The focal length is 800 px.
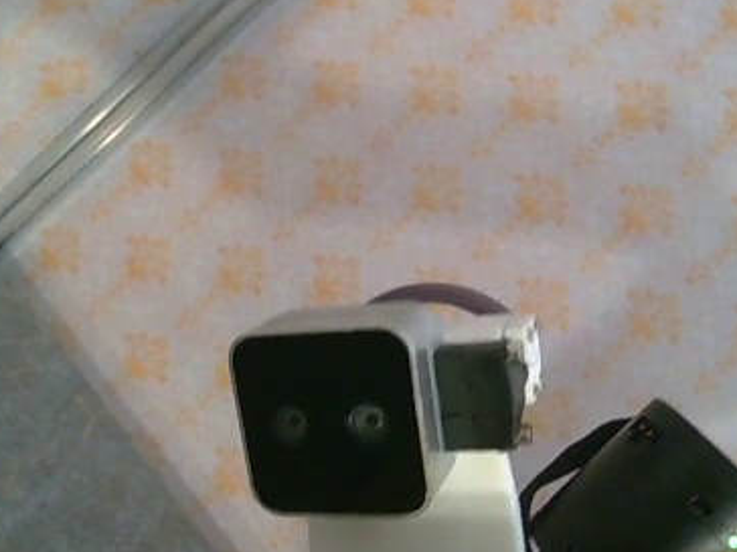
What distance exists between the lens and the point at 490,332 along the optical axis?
156mm

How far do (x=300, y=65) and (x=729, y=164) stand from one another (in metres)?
0.403

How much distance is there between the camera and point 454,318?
0.165 metres

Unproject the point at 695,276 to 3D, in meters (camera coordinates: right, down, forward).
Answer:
(0.279, 0.000, 0.664)

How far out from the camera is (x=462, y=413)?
15.9 centimetres

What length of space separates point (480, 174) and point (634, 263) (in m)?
0.157

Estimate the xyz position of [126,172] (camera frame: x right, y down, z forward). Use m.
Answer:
(-0.237, -0.101, 0.799)

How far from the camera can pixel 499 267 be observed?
704 millimetres

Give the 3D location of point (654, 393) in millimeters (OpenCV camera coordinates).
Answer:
(243, 100, 659)

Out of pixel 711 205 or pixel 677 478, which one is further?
pixel 711 205

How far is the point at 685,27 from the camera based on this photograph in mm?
694

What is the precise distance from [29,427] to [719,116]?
610 mm

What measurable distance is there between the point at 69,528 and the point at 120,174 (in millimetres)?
382

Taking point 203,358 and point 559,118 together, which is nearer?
point 559,118

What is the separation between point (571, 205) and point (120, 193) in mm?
435

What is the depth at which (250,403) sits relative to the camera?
0.572 ft

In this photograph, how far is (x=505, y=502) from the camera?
16.3 centimetres

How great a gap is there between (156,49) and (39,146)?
0.478 ft

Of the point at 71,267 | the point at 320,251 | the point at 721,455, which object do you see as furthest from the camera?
the point at 71,267

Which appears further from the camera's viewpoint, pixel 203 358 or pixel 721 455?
pixel 203 358

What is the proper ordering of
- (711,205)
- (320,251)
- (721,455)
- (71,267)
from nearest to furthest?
(721,455) → (711,205) → (320,251) → (71,267)

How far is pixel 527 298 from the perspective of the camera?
695 mm

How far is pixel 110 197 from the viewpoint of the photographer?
800 mm
